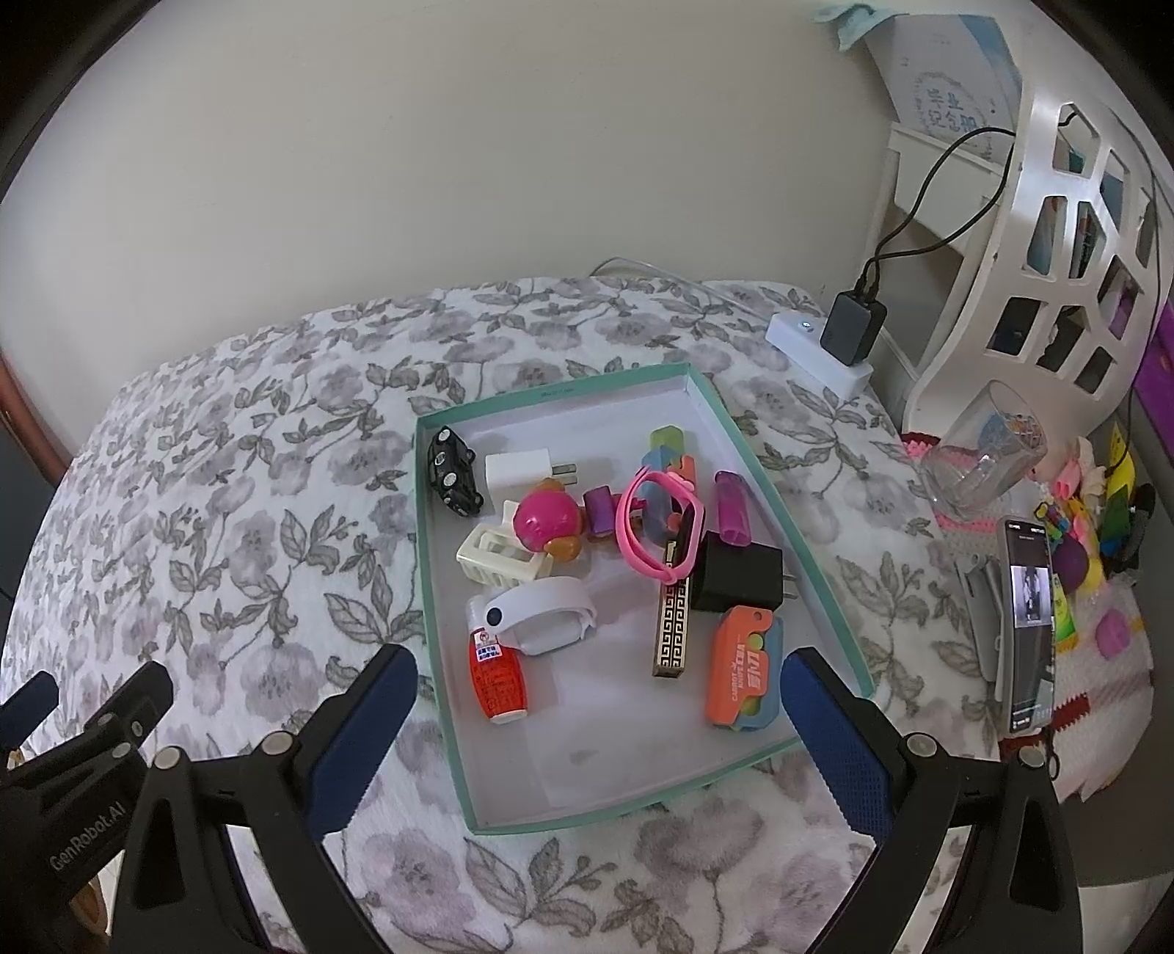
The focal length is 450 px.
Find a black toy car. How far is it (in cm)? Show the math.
Position in the image: (453, 474)
Opposite edges: (427, 477), (472, 468)
Apparent size = √((472 − 427)² + (477 − 468)²) = 46 px
Real size ≈ 3.2 cm
Distance from the camera = focal length × real size ÷ apparent size = 450 × 3.2 ÷ 46 = 31.3 cm
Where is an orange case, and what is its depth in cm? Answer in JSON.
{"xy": [742, 665], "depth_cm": 22.7}
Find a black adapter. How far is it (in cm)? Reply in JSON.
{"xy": [844, 335], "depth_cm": 35.2}
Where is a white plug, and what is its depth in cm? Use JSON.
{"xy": [518, 470], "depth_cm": 27.9}
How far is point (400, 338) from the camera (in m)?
0.446
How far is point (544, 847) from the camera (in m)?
0.194
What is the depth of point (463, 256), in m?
0.503
